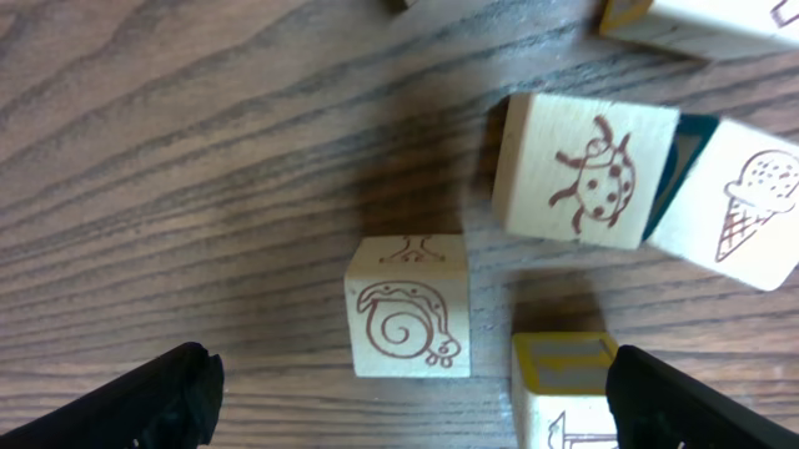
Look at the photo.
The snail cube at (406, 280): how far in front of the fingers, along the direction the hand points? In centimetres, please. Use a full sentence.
The forward offset of the snail cube at (406, 280) from the gripper's fingertips along the tool axis is 1.0 centimetres.
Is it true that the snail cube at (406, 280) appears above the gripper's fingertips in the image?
Yes.
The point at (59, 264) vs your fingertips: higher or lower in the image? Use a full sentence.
In the image, the point at (59, 264) appears higher than the fingertips.
